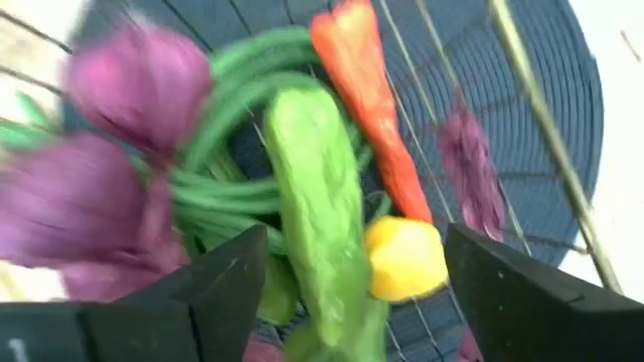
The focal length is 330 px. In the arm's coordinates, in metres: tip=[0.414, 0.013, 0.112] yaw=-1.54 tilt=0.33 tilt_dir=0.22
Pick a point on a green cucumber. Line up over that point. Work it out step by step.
Green cucumber: at (320, 226)
Spot straight below the gripper: (352, 217)
Error right in the picture ≈ -0.015 m
Error up in the picture ≈ -0.005 m
Picture right, in the arm's axes = (cos(yaw), sin(yaw)) = (cos(-1.54), sin(-1.54)) = (0.031, -1.000)
Picture up, in the arm's axes = (-sin(yaw), cos(yaw)) = (1.000, 0.031)
Move = error right × picture right + error up × picture up = -0.015 × (0.031, -1.000) + (-0.005) × (1.000, 0.031) = (-0.005, 0.015) m
Goal = tip + move = (0.414, 0.013) + (-0.005, 0.015) = (0.409, 0.028) m
Length of the move = √((-0.005)² + 0.015²) = 0.016 m
Lined up already (within 0.02 m)? 0.016 < 0.02, so yes
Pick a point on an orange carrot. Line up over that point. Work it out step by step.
Orange carrot: at (364, 96)
Spot straight below the gripper: (352, 217)
Error right in the picture ≈ 0.006 m
Error up in the picture ≈ 0.062 m
Picture right, in the arm's axes = (cos(yaw), sin(yaw)) = (cos(-1.54), sin(-1.54)) = (0.031, -1.000)
Picture up, in the arm's axes = (-sin(yaw), cos(yaw)) = (1.000, 0.031)
Move = error right × picture right + error up × picture up = 0.006 × (0.031, -1.000) + 0.062 × (1.000, 0.031) = (0.062, -0.004) m
Goal = tip + move = (0.414, 0.013) + (0.062, -0.004) = (0.476, 0.009) m
Length of the move = √(0.062² + (-0.004)²) = 0.062 m
Lined up already (within 0.02 m)? 0.062 ≥ 0.02, so no
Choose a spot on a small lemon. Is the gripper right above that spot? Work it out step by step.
Small lemon: at (405, 257)
Spot straight below the gripper: (352, 217)
Error right in the picture ≈ 0.027 m
Error up in the picture ≈ -0.023 m
Picture right, in the arm's axes = (cos(yaw), sin(yaw)) = (cos(-1.54), sin(-1.54)) = (0.031, -1.000)
Picture up, in the arm's axes = (-sin(yaw), cos(yaw)) = (1.000, 0.031)
Move = error right × picture right + error up × picture up = 0.027 × (0.031, -1.000) + (-0.023) × (1.000, 0.031) = (-0.022, -0.028) m
Goal = tip + move = (0.414, 0.013) + (-0.022, -0.028) = (0.392, -0.015) m
Length of the move = √((-0.022)² + (-0.028)²) = 0.036 m
Lined up (within 0.02 m)? 0.036 ≥ 0.02, so no
